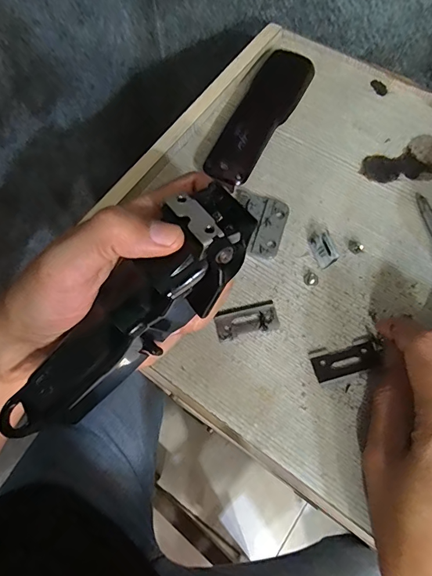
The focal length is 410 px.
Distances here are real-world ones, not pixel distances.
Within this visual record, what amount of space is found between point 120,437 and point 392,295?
1.467ft

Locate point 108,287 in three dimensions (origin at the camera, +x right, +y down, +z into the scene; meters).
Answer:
(-0.056, 0.000, 0.214)

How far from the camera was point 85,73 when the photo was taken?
517 millimetres

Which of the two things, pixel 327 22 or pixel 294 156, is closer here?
pixel 294 156

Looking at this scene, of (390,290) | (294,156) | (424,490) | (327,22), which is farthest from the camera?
(327,22)

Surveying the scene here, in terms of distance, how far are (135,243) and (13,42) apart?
1.217ft

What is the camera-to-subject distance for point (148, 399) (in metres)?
0.647

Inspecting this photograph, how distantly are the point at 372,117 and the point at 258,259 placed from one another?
154 mm

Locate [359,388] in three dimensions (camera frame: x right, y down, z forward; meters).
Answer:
(0.086, 0.061, 0.246)

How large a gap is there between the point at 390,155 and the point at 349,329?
0.143 m

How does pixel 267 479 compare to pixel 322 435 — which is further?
pixel 267 479

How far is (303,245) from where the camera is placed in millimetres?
284

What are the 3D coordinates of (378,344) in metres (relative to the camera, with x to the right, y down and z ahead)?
(0.101, 0.035, 0.254)

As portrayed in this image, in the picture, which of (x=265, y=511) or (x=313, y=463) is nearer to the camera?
(x=313, y=463)

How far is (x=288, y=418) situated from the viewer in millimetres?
243

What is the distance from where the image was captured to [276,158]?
0.311 meters

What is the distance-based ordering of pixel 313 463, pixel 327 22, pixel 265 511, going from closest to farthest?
pixel 313 463, pixel 327 22, pixel 265 511

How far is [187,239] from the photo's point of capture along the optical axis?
0.628ft

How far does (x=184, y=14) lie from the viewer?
0.463 m

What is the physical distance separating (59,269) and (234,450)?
3.141 feet

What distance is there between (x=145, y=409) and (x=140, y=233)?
1.653ft

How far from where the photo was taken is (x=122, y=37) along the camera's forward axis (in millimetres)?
536

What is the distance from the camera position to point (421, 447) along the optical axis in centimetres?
17.9
